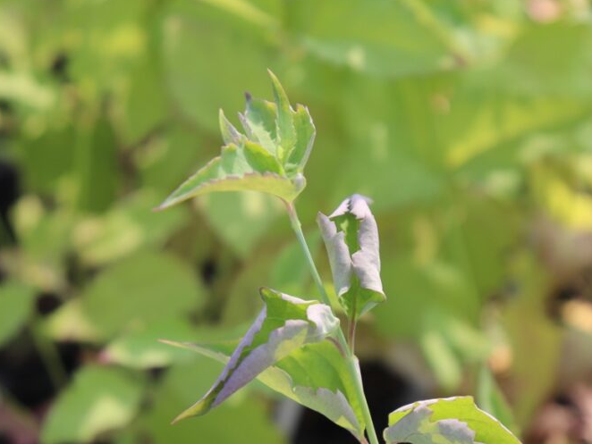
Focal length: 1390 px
How far from the purple-tinged leaf at (475, 442) is the wilted leaf at (307, 381)? No need to be exact. Roughly 4cm
distance from camera to the wilted leaf at (307, 381)? No need to be exact. Roughly 32cm
